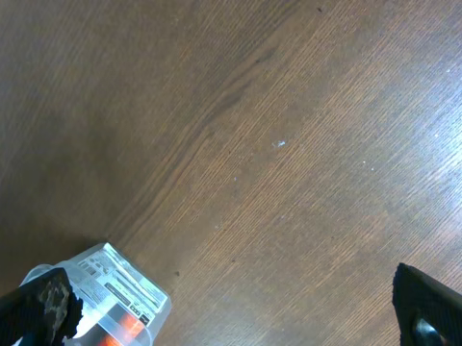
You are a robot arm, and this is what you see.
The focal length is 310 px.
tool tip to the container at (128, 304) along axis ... 14.4 cm
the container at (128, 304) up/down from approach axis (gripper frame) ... down by 16.7 cm
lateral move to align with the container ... left by 8.9 cm
